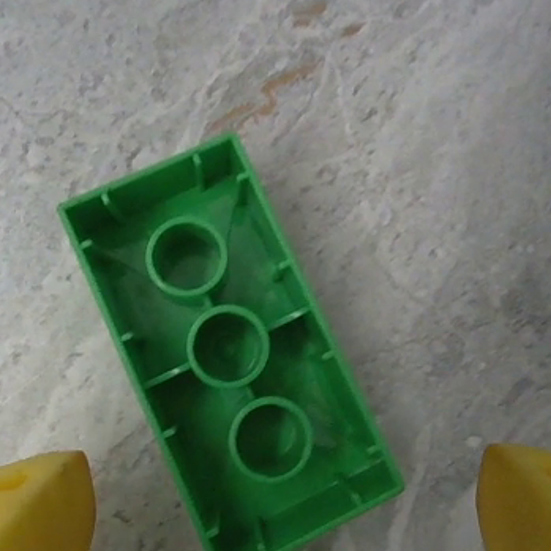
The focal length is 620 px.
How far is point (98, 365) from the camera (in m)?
0.116
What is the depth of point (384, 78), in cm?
13.2
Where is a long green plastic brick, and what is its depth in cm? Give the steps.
Location: (251, 398)
Edges: (152, 168), (314, 538)
Size in pixels = √((314 − 152)² + (538 − 168)²) = 404 px
Actual size ≈ 6.6 cm
Distance from the camera = focal length × actual size / size in pixels = 620 × 6.6 / 404 = 10.1 cm
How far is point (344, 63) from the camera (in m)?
0.131
